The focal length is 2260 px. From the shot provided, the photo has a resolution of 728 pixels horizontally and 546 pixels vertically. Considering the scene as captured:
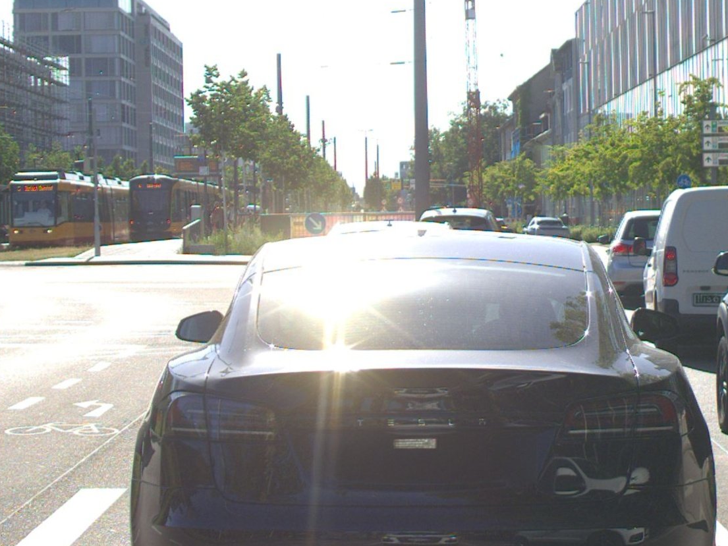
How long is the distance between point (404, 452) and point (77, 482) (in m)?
6.43

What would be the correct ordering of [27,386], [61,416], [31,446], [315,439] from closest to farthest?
[315,439] < [31,446] < [61,416] < [27,386]

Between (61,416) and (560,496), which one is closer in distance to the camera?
(560,496)

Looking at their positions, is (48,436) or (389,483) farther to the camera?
(48,436)

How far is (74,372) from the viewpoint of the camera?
2120 cm

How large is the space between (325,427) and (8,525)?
4.66m

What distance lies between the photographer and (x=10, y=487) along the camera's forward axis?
12.7 meters

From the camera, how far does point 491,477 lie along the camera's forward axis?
6.88m

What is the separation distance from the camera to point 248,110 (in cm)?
7304

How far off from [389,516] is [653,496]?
2.71 ft

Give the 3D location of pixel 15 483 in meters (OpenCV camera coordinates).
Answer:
(-1.97, 1.18, 12.86)

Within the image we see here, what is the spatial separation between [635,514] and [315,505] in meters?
0.96

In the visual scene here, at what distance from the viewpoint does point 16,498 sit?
12174mm

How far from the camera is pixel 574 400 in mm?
6803

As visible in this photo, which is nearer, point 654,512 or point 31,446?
point 654,512

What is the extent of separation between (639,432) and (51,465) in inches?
292

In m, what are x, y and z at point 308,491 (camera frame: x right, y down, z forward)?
(-0.17, 0.65, 6.81)

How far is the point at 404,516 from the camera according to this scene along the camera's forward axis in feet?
22.4

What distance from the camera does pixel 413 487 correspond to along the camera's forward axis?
6.82 m

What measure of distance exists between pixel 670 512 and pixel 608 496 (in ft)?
0.80

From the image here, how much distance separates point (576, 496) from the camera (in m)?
6.68

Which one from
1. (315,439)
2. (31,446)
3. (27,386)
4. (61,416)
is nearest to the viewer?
(315,439)

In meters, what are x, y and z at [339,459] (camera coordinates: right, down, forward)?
(-0.07, 0.55, 6.76)
